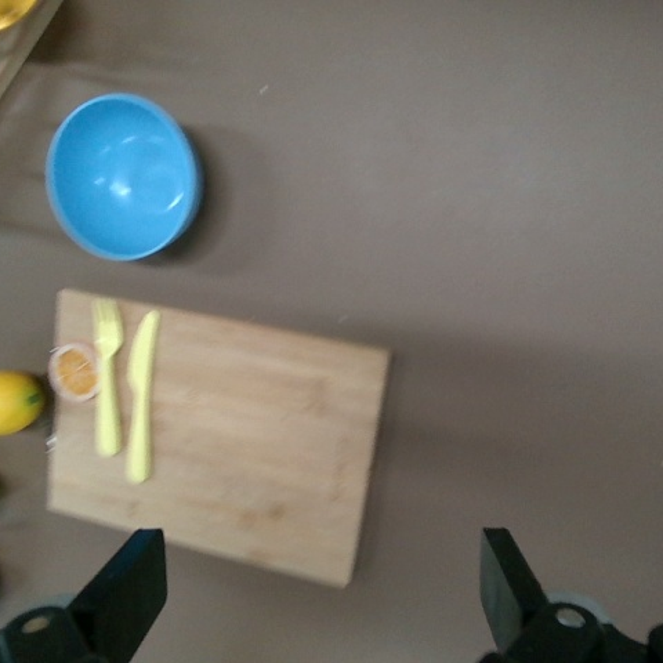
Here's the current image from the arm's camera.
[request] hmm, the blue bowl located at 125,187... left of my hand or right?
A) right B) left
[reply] B) left
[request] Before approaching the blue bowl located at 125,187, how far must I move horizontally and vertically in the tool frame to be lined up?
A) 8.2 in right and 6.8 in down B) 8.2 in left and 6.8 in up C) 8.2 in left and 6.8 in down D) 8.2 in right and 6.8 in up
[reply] B) 8.2 in left and 6.8 in up
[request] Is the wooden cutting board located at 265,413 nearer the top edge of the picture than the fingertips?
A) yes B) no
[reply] A) yes
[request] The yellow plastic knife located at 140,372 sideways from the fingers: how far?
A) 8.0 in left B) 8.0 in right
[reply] A) 8.0 in left
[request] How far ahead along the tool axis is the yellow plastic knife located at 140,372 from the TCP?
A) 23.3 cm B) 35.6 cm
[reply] B) 35.6 cm
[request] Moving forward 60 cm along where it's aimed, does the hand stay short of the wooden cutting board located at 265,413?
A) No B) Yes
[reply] A) No
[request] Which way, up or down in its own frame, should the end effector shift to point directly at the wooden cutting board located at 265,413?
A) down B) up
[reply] A) down
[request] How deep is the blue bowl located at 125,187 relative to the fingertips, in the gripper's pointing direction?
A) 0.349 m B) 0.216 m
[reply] A) 0.349 m
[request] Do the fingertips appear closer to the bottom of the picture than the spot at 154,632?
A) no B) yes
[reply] A) no
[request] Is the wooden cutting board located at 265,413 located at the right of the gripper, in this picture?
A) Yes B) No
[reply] B) No
